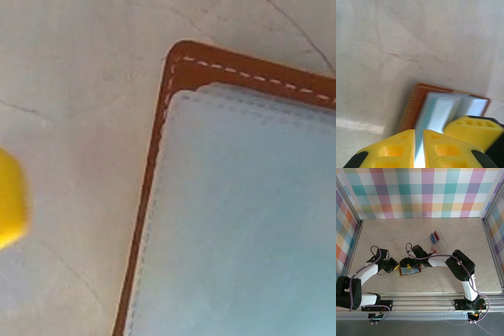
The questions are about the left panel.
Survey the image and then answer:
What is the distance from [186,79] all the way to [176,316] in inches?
2.01

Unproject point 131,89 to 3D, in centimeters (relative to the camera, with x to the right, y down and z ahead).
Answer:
(-0.9, -1.8, 15.1)

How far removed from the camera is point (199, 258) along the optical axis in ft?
0.350

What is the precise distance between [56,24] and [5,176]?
70 millimetres

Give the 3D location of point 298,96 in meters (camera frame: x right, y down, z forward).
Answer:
(0.022, -0.012, 0.116)

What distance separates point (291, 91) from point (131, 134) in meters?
0.046

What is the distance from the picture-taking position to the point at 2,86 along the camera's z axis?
0.193 metres

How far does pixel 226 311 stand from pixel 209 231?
1.3 cm

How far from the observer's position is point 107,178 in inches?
6.27

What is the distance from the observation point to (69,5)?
6.54 inches

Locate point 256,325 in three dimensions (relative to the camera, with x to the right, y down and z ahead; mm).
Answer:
(13, 24, 103)

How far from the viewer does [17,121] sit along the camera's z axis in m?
0.187

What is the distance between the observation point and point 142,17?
14.7 centimetres

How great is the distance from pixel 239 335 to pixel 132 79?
6.8 centimetres

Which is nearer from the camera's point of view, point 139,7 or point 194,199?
point 194,199

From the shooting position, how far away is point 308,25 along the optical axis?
117 millimetres

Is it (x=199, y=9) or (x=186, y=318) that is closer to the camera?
(x=186, y=318)

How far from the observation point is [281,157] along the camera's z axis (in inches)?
3.88

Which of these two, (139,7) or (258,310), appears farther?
(139,7)

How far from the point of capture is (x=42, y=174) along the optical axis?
17.9 centimetres
